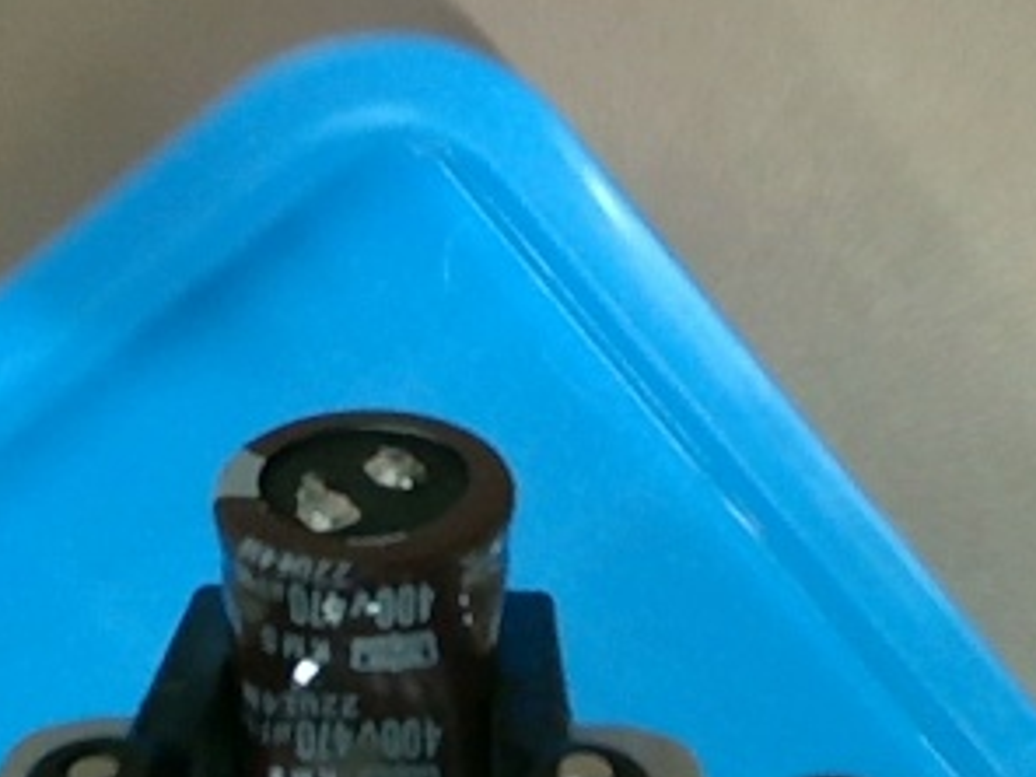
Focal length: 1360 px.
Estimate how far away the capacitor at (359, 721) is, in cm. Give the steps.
Actual span: about 2.3 cm
Edge pixels: (246, 721), (488, 721)
Span in pixels = 488 - 246 = 242 px
Distance = focal length * actual span / span in pixels = 1360 * 2.3 / 242 = 12.9 cm
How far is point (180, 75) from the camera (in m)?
0.24
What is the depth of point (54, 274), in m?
0.22
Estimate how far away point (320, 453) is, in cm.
13.8
